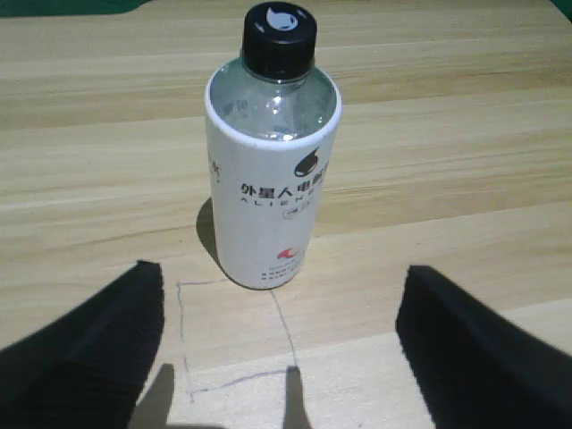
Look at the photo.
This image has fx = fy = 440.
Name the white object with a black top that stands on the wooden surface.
A bottle

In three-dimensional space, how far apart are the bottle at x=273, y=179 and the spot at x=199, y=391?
I get 5.9 in.

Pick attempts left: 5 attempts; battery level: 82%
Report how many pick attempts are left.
5 attempts

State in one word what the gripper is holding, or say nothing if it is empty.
Nothing

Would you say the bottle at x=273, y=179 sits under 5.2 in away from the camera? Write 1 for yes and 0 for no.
0

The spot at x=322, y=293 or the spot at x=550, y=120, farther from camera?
The spot at x=550, y=120 lies farther out.

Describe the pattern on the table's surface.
It has a light wood grain with long streaks running across it.

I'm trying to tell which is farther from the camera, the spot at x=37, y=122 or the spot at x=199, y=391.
I'd go with the spot at x=37, y=122.

